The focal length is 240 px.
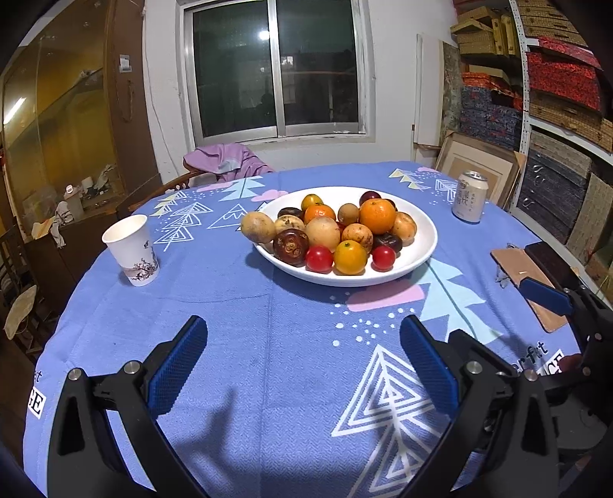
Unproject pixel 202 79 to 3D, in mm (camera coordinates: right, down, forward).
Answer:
(-643, -1108, 1102)

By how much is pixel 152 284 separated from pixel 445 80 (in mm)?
1868

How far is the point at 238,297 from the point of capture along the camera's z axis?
0.842ft

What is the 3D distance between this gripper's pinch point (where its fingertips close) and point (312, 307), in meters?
0.11

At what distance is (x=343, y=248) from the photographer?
0.815 ft

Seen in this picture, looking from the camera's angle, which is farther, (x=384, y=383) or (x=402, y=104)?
(x=402, y=104)

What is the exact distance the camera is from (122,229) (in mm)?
270

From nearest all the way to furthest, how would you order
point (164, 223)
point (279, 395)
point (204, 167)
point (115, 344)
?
point (279, 395)
point (115, 344)
point (164, 223)
point (204, 167)

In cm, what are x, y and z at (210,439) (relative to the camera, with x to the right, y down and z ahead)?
(-7.0, 14.2, 12.7)

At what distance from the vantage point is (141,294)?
0.859ft

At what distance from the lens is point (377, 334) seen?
207mm

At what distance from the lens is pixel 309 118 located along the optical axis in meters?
1.36

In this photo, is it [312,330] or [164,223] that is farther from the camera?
[164,223]

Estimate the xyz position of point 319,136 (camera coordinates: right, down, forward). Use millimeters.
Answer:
(103, -737, 1367)

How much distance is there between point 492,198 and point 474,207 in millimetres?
936

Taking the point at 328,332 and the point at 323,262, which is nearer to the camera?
the point at 328,332

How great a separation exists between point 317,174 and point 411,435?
575 mm

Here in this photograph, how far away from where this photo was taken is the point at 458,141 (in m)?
1.15

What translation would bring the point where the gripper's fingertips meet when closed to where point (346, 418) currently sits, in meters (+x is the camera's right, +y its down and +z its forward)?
(0.033, 0.090, 0.013)

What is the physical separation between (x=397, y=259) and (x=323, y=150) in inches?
49.62

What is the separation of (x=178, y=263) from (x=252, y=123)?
133.5 centimetres

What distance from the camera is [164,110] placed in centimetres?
103.4

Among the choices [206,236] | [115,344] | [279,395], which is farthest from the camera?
[206,236]

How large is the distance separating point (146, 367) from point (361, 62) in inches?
67.79

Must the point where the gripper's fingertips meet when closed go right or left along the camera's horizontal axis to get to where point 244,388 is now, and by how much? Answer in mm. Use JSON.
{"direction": "left", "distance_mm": 48}

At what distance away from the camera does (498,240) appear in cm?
31.5

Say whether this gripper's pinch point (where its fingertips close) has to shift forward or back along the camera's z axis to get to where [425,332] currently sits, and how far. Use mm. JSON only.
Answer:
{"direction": "back", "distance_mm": 42}
